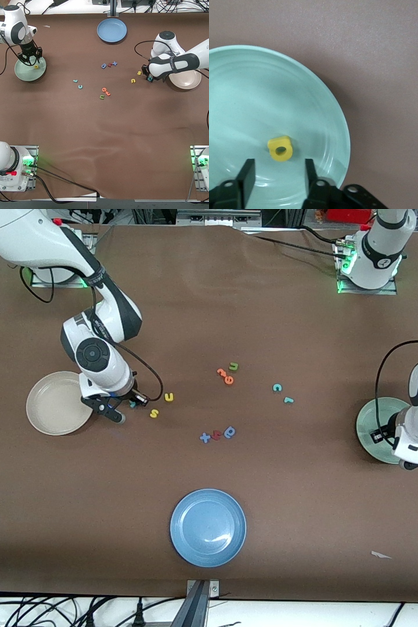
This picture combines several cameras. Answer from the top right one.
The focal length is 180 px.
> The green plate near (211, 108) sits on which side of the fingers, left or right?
Left
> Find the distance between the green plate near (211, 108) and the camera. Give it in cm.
About 18.9cm
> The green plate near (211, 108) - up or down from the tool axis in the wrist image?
Up
